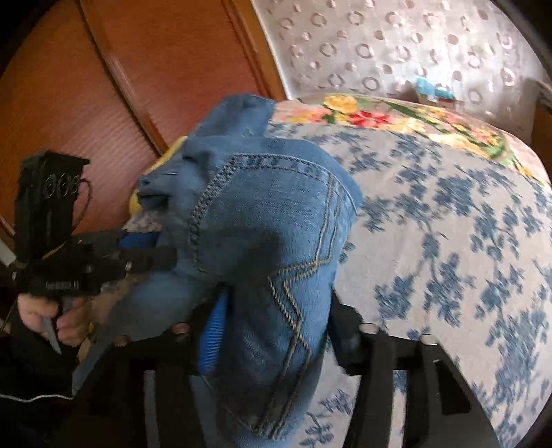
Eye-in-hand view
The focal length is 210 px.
Input: does point <258, 313> sit closer to the lens than point <449, 258> does
A) Yes
B) No
Output: A) Yes
Input: does point <298, 389> sit closer to the lens than point <226, 294> does
A) No
B) Yes
Output: B) Yes
Input: does point <267, 306> sit closer to the lens than point <136, 348> does
A) Yes
B) No
Output: B) No
Input: I need to know: is point <352, 335> over 100 millimetres from the camera?
A) No
B) Yes
Output: A) No
